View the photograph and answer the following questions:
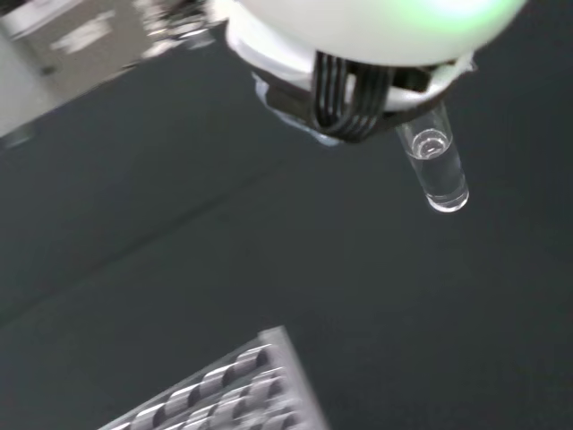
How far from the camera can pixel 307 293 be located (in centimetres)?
46.0

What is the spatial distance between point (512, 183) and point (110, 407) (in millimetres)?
383

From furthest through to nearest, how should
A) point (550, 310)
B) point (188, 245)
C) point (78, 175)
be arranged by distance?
point (78, 175) → point (188, 245) → point (550, 310)

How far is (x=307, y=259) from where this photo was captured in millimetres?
483

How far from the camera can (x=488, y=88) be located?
56.1cm

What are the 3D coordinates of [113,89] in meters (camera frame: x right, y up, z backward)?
(-0.240, 0.173, -0.751)

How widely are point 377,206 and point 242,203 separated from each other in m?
0.14

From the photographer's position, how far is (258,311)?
18.17 inches

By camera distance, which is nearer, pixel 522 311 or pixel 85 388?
pixel 522 311

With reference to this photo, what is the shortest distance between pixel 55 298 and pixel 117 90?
330 millimetres

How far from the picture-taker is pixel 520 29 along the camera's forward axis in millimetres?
606

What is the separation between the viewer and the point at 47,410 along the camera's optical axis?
45.4cm

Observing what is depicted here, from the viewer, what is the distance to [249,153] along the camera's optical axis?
23.38 inches

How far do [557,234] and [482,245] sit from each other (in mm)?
57

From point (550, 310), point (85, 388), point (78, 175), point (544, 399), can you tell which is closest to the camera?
point (544, 399)

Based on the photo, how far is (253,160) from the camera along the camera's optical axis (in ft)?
1.92

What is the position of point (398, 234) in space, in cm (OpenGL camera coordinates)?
(9.5, -1.6, -47.4)

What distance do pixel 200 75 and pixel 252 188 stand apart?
0.24 m

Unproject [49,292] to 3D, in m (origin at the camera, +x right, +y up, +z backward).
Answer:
(-0.234, -0.075, -0.539)

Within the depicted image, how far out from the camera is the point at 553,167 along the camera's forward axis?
476 mm

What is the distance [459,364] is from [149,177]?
38.4 cm

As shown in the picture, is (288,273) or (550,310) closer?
(550,310)

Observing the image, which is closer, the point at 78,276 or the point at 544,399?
the point at 544,399
